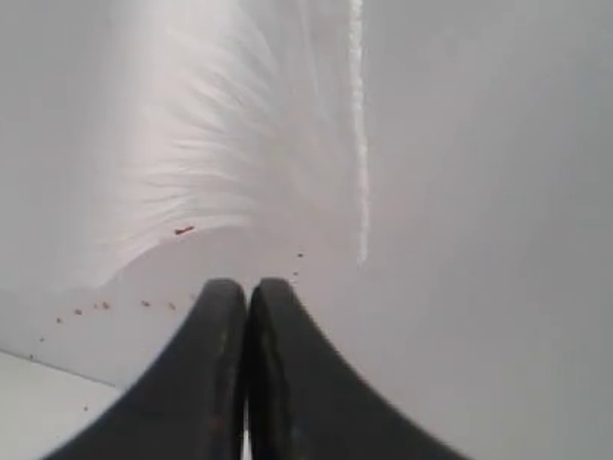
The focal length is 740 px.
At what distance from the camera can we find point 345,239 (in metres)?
0.558

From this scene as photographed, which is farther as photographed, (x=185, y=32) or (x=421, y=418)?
(x=421, y=418)

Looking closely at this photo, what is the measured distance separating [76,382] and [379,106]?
1.307ft

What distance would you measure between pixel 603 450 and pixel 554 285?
15.3cm

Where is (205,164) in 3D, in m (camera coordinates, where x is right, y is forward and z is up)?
(-0.071, 0.518, 0.046)

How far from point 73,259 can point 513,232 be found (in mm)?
308

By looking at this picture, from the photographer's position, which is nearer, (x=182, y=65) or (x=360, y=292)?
(x=182, y=65)

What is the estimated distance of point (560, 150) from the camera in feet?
1.610

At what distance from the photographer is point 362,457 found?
0.069 metres

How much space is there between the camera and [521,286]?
1.809 feet

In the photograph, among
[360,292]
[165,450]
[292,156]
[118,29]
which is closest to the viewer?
[165,450]

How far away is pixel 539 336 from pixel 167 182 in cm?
29.1

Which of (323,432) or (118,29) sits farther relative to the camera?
(118,29)

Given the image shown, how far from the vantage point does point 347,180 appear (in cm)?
52.6

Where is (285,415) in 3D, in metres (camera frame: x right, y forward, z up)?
(-0.002, 0.079, -0.019)

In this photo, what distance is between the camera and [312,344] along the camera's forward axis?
9.6cm

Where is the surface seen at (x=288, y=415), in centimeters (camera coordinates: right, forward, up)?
(-0.2, 7.8, -1.9)

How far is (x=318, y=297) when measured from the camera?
59.5cm

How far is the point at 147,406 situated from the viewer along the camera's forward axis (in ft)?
0.258

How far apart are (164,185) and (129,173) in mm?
27

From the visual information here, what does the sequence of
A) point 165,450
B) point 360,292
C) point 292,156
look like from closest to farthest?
point 165,450, point 292,156, point 360,292

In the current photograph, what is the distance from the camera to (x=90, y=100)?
1.565 ft

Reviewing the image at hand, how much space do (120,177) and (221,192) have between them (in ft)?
0.249
